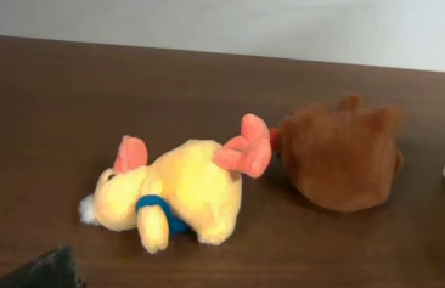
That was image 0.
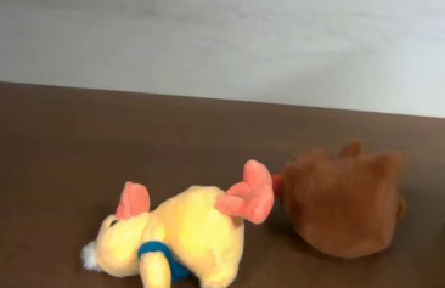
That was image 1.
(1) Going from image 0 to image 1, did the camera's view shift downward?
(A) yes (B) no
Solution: B
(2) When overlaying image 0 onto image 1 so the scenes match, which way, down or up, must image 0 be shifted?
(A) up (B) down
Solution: B
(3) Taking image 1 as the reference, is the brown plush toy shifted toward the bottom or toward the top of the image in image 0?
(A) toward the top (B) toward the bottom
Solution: A
